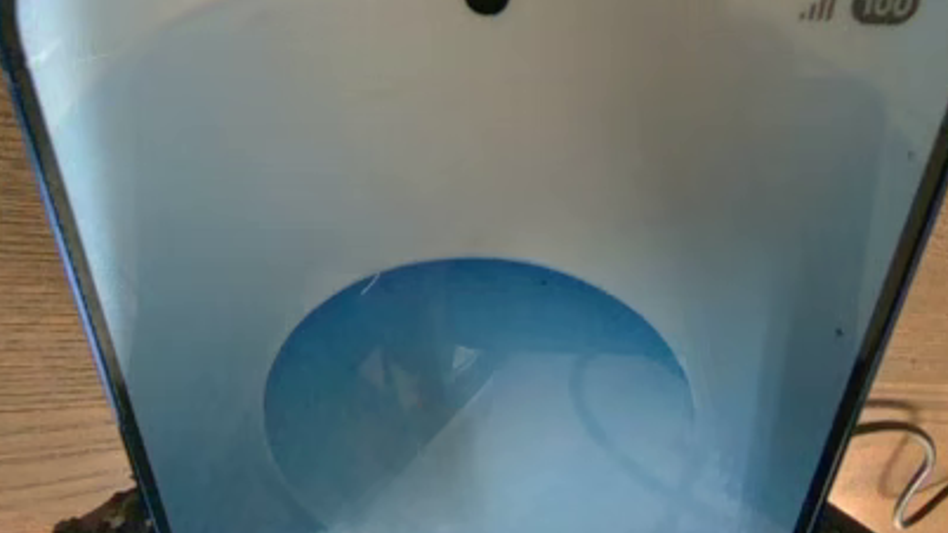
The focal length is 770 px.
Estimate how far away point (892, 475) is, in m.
0.399
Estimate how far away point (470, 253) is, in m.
0.065
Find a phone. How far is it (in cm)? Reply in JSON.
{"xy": [496, 168], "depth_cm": 6.1}
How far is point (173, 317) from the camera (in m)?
0.069
